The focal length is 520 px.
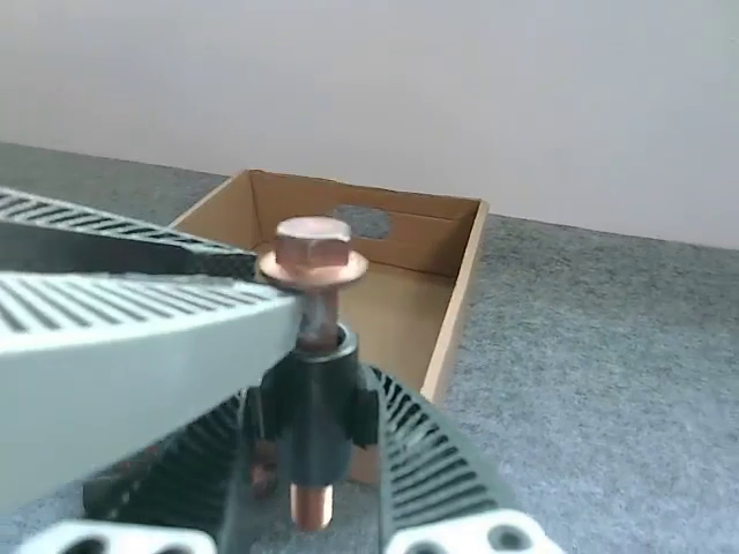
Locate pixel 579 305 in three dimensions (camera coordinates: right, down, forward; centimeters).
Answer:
(14.6, 2.1, 37.9)

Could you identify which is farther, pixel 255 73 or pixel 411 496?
pixel 255 73

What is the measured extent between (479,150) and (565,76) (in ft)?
0.281

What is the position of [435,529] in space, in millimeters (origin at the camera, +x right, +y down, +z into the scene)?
(8, 36, 76)

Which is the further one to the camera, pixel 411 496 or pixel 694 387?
pixel 694 387

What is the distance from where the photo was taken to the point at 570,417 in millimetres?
296

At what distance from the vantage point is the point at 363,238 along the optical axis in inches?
15.83

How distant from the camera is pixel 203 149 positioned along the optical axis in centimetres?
51.5

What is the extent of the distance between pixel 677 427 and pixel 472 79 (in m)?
0.281

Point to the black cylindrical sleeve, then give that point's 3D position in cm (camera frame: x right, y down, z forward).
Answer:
[315, 386], at (-1.3, 2.3, 10.9)

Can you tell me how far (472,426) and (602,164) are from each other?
9.97 inches

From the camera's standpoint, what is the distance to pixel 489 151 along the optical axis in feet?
1.446

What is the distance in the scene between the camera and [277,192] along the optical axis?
0.396 m

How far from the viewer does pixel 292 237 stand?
0.099 m

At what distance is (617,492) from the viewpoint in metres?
0.258

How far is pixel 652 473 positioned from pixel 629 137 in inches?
10.07

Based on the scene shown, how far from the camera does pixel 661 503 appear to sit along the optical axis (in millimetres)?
252
